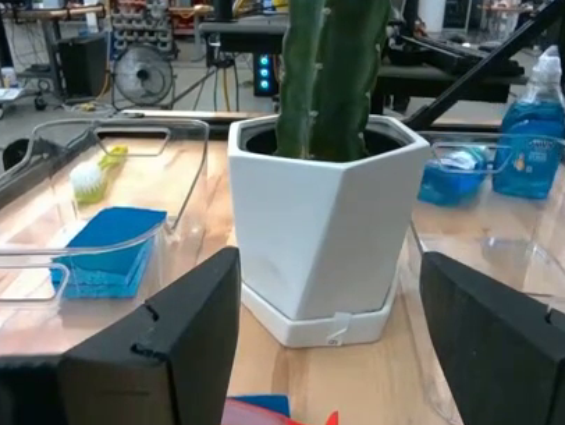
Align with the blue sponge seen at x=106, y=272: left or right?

The blue sponge seen at x=106, y=272 lies to the gripper's left.

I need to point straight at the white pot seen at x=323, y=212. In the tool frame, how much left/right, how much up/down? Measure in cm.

The in-plane displacement from the gripper axis to the white pot seen at x=323, y=212 amounts to 0.7 centimeters right and 5.2 centimeters down.

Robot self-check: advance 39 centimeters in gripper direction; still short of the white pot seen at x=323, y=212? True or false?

false

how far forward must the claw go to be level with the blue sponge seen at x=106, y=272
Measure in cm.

Counting only the direction the gripper points, the blue sponge seen at x=106, y=272 is ahead of the jaw tips by 20.7 centimeters.

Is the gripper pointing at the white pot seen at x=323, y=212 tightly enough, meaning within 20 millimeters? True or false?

false

